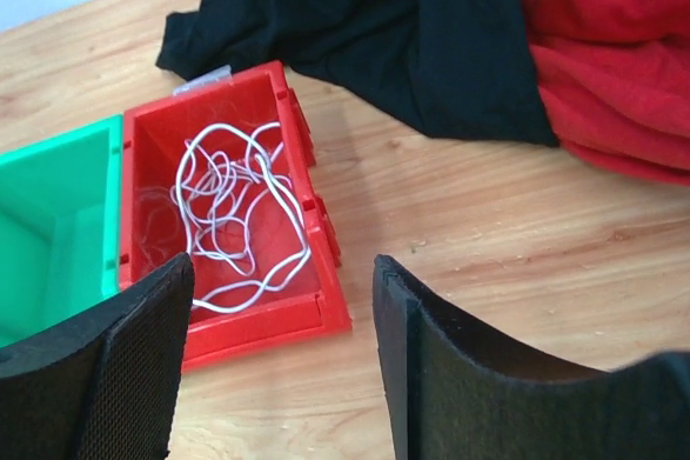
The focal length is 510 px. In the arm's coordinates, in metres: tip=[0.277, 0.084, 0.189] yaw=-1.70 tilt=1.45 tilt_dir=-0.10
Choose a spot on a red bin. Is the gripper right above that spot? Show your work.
Red bin: at (279, 326)
Going straight down, the gripper lands at: (378, 400)
Offset right in the picture ~ -0.049 m
Offset up in the picture ~ 0.036 m
Picture right, in the arm's axes = (cos(yaw), sin(yaw)) = (cos(-1.70), sin(-1.70)) = (-0.129, -0.992)
Picture up, in the arm's axes = (-sin(yaw), cos(yaw)) = (0.992, -0.129)
Move = offset right * picture right + offset up * picture up = -0.049 * (-0.129, -0.992) + 0.036 * (0.992, -0.129) = (0.042, 0.044) m
New position = tip + move = (0.277, 0.084) + (0.042, 0.044) = (0.319, 0.128) m
Length of the move = sqrt(0.042**2 + 0.044**2) = 0.061 m
Lined up (within 0.02 m)? 0.061 >= 0.02, so no
